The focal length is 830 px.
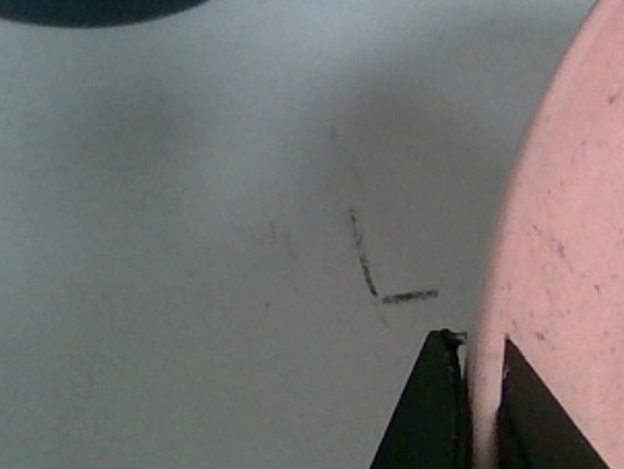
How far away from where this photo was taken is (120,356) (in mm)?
213

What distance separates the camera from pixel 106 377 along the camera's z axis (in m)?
0.21

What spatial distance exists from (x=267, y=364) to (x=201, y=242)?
0.127 ft

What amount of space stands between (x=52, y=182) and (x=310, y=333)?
0.270ft

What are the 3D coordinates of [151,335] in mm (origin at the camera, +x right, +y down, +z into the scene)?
(-40, 25, 216)

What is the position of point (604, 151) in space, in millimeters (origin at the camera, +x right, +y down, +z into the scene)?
(48, -14, 132)

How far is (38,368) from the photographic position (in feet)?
0.68

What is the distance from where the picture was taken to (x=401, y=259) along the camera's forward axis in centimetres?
24.0

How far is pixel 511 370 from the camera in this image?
89 millimetres

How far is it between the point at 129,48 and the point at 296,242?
0.270ft

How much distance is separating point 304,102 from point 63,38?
76 mm

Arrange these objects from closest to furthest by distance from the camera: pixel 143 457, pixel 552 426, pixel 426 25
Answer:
1. pixel 552 426
2. pixel 143 457
3. pixel 426 25

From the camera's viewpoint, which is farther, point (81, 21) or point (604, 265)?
point (81, 21)

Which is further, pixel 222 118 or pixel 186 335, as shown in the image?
pixel 222 118

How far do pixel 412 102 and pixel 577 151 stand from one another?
0.469 feet

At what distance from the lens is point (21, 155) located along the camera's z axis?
0.23 meters

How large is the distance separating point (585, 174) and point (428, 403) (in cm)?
6.2

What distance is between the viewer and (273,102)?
25.8 centimetres

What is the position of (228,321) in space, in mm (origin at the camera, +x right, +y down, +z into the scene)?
(-22, 22, 222)

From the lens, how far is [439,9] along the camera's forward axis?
0.945 ft

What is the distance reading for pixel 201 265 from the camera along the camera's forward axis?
0.746ft

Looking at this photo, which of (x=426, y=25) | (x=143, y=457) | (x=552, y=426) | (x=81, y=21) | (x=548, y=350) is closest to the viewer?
(x=552, y=426)

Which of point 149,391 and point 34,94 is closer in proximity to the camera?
point 149,391
